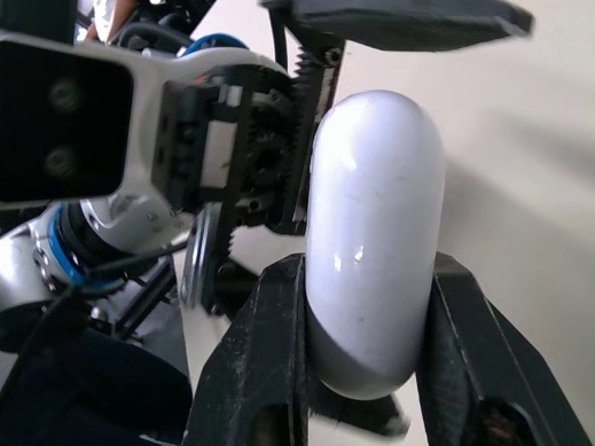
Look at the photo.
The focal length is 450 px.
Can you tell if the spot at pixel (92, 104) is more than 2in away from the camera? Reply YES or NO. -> YES
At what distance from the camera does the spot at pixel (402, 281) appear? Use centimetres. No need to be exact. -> 7
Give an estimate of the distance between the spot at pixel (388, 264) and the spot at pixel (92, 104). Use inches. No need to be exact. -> 4
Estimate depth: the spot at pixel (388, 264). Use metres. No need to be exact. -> 0.07
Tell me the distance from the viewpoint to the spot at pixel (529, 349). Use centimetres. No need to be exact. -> 6
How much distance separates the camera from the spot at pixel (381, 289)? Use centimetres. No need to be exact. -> 7
